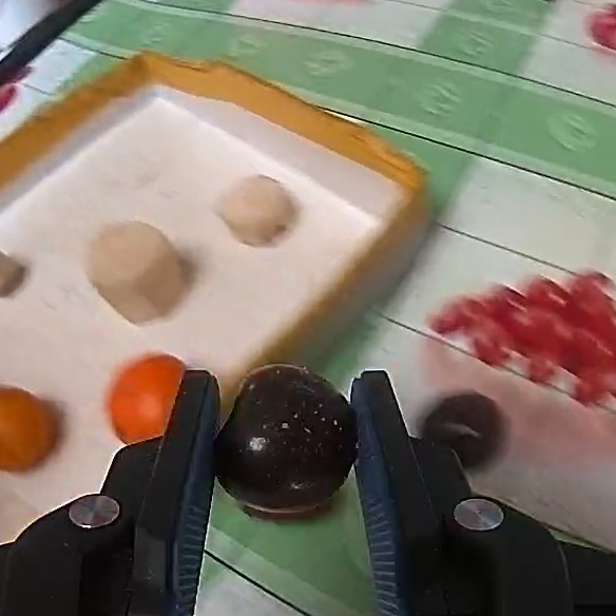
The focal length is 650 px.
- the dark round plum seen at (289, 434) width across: 23 millimeters.
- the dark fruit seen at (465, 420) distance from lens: 187 millimeters.
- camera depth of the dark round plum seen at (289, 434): 102 millimeters.
